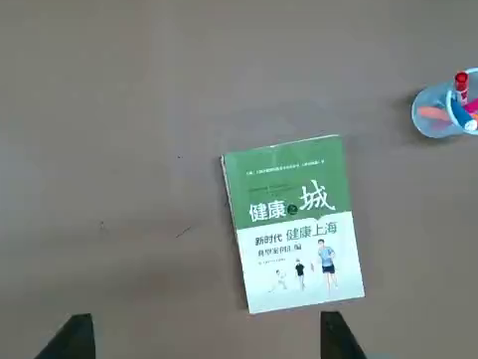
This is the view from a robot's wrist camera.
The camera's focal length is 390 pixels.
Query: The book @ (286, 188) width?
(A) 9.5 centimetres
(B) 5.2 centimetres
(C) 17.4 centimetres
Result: C
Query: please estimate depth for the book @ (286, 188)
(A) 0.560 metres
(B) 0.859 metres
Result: A
